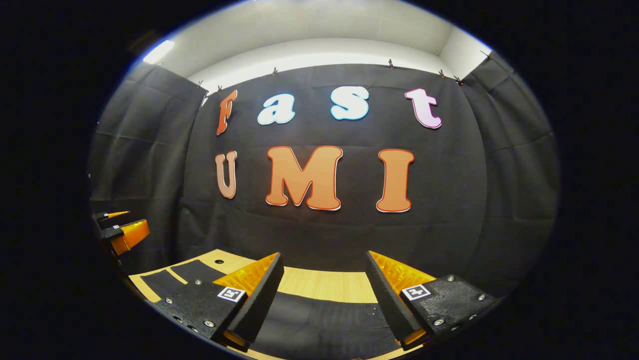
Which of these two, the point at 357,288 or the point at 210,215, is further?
the point at 210,215

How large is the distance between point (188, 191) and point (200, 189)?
0.330 feet

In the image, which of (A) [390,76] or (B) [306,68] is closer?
(A) [390,76]

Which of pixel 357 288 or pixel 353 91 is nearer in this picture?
pixel 353 91

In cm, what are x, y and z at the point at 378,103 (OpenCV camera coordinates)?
(8.7, -13.8, 20.0)

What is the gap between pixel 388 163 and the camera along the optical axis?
0.200 metres

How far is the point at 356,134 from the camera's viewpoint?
0.681ft

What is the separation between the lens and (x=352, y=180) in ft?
0.690

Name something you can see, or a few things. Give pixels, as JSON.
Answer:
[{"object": "jeans", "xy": [319, 317]}]

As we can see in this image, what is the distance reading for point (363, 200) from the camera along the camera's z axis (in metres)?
0.209

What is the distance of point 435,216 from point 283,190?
235mm

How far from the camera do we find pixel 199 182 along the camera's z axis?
2.159 feet

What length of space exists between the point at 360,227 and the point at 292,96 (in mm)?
259

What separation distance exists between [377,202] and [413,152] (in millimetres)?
96

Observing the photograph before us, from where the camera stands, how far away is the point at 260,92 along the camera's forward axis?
251 millimetres

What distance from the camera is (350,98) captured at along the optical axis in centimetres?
20.8

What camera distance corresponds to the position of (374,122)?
0.664 feet

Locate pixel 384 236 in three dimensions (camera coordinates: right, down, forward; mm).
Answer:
(92, 86, 207)
